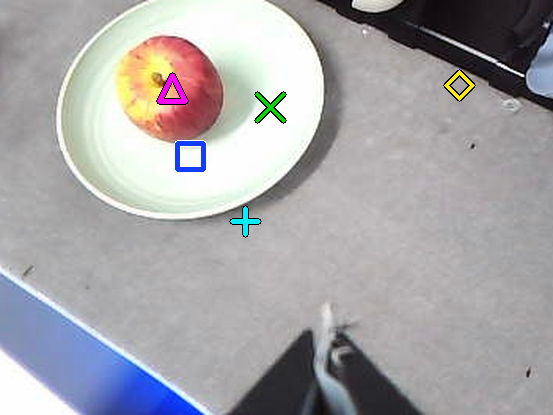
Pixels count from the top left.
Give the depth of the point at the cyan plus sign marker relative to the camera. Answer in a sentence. From where the picture was taken, the point at the cyan plus sign marker is about 510 millimetres away.
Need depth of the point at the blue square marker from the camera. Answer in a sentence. From where the picture was taken, the point at the blue square marker is about 536 millimetres away.
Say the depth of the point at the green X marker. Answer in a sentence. The distance between the lens and the point at the green X marker is 543 millimetres.
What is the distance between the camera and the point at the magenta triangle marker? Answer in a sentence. The point at the magenta triangle marker sits 485 millimetres from the camera.
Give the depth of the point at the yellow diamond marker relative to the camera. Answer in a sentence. The scene depth at the point at the yellow diamond marker is 530 millimetres.
